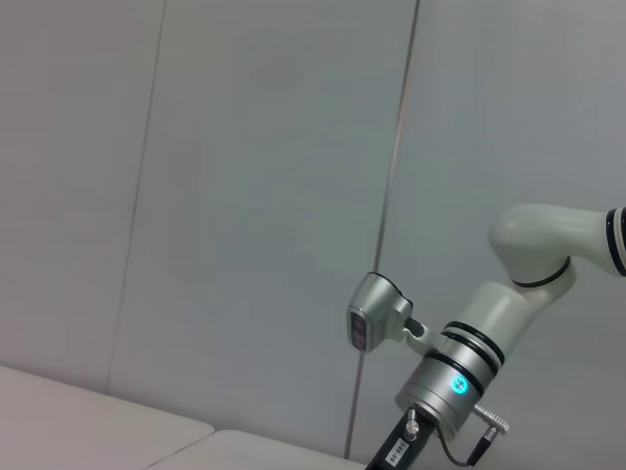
Operator: In three-dimensional space, how far apart are the grey panelled wall seen at (243, 196) and the point at (496, 174) (cm)?
Robot: I get 32.2cm.
Operator: Would you say the point at (526, 404) sits under 40cm away from the camera? Reply YES or NO.
Robot: NO.
Operator: Quick one: depth of the grey panelled wall seen at (243, 196) (cm)?
Robot: Estimated at 84.9cm.
